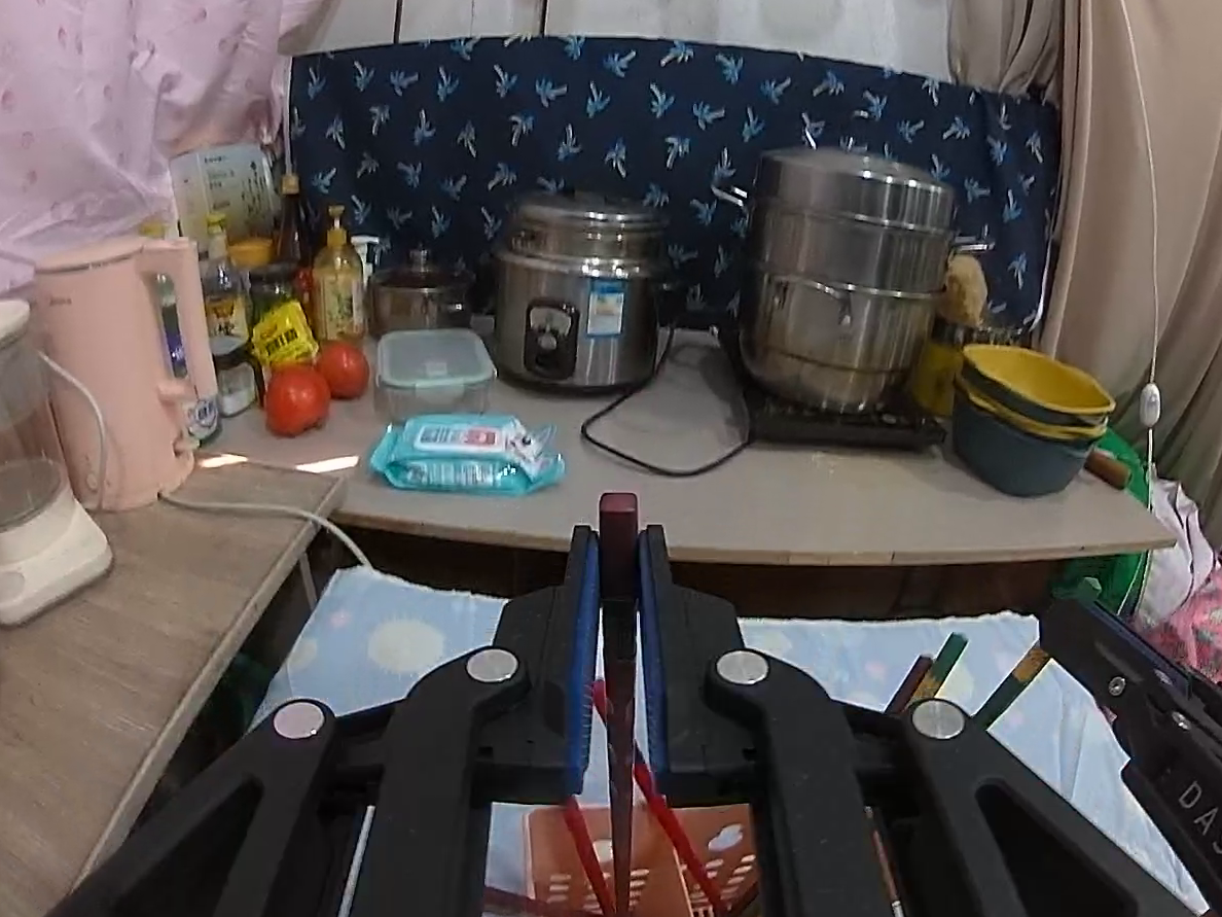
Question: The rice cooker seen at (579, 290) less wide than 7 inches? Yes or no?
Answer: no

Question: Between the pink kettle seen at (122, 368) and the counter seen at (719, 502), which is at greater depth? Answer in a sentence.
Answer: Of the pink kettle seen at (122, 368) and the counter seen at (719, 502), the one sitting further away is the counter.

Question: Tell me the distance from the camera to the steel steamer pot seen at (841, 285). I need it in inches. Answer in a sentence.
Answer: The steel steamer pot seen at (841, 285) lies at roughly 28.4 inches from the camera.

